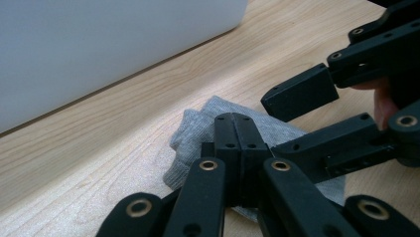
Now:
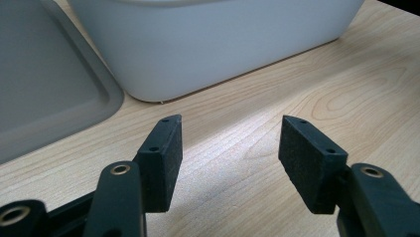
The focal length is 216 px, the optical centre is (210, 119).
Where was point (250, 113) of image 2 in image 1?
[53, 173]
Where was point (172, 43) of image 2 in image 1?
out of view
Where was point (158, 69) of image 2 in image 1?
out of view
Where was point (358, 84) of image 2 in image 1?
[245, 95]
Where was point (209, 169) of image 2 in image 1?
out of view
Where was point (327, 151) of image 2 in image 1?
on the gripper
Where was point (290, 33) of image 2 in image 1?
[130, 37]
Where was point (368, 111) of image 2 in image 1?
hidden
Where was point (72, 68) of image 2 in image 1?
out of view
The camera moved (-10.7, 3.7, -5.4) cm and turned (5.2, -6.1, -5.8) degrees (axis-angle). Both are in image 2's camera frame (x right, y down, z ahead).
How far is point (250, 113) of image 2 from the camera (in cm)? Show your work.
Same point in image 1: (53, 173)
Lens distortion: small
With the camera's turn undone = (53, 173) rotated by (-5.2, 6.1, 5.8) degrees = (77, 175)
Parallax in x = 77 − 250 = -173 px
Pixels from centre = 77 − 210 = -133 px
Depth = (focal length × move right − pixels from centre × move ahead) ÷ parallax = (216 × (-10.7) − (-133) × (-5.4)) ÷ (-173) = (-2311.2 − 718.2) ÷ (-173) = -3029.4 ÷ (-173) = 17.5 cm
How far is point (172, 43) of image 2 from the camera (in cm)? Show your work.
Same point in image 1: out of view, so can't triangulate
Depth ≈ 13.2 cm
